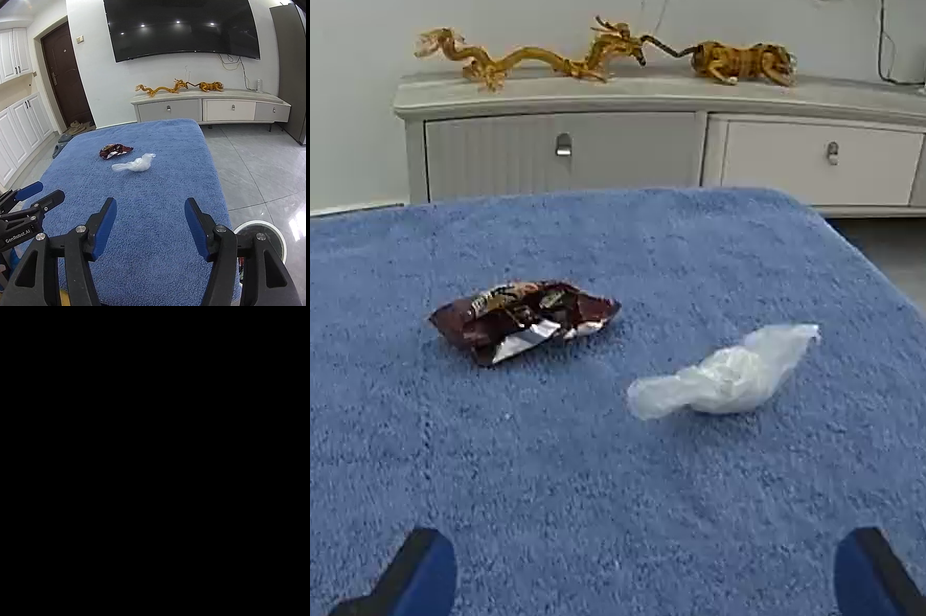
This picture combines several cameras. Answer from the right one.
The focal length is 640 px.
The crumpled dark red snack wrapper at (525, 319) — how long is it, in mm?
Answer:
That's around 90 mm.
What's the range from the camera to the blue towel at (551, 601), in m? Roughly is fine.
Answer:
Around 0.24 m.
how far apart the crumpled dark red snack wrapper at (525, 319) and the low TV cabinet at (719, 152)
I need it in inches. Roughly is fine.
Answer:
The distance is about 43 in.
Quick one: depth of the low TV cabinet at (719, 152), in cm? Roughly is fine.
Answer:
It's roughly 133 cm from the lens.
